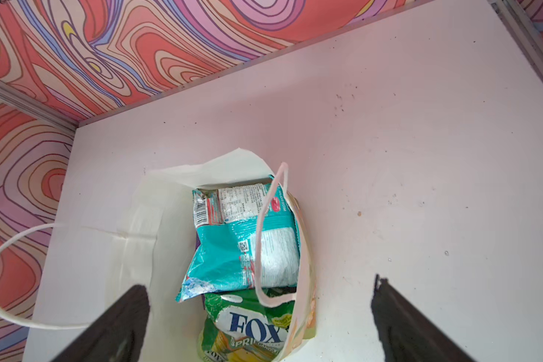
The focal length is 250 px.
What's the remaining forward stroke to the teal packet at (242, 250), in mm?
It's 155 mm.

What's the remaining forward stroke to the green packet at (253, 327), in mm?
It's 94 mm.

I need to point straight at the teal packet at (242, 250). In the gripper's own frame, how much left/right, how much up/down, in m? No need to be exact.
Shift 0.02 m to the left and 0.14 m down.

